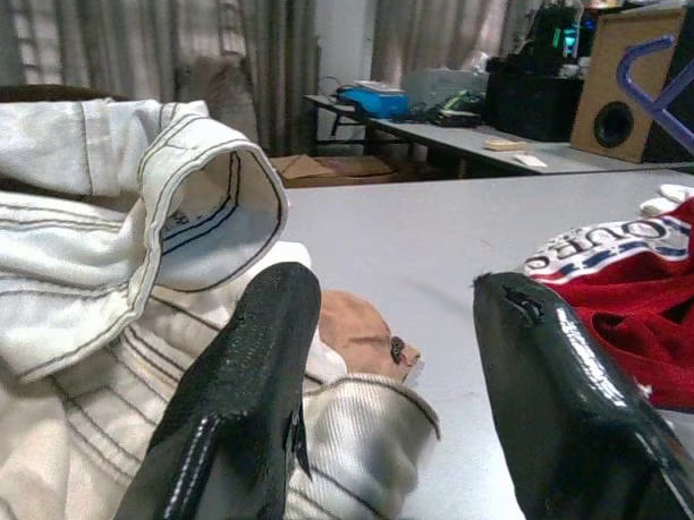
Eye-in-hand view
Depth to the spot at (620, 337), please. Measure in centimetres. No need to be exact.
~32 cm

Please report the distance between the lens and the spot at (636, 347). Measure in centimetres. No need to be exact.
~31 cm

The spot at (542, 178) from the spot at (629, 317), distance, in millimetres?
~634 mm

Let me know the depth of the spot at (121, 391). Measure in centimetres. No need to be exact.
~15 cm

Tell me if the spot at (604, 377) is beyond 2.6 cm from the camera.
Yes

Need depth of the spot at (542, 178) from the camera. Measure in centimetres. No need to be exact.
~89 cm

